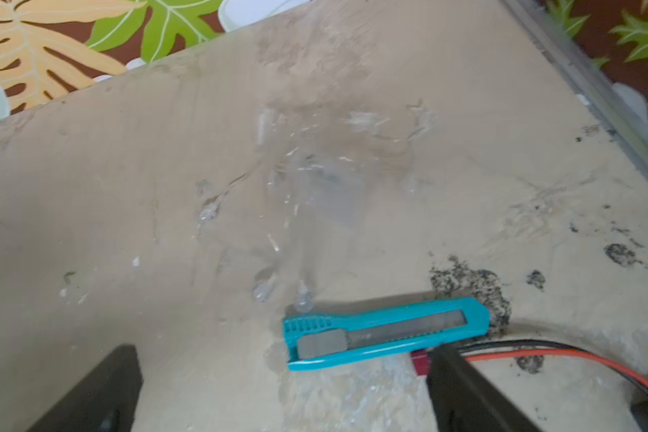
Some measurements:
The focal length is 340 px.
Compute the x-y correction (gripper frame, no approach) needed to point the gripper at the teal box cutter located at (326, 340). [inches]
right 1.2 inches, down 4.8 inches
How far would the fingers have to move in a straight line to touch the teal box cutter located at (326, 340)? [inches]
6.4 inches
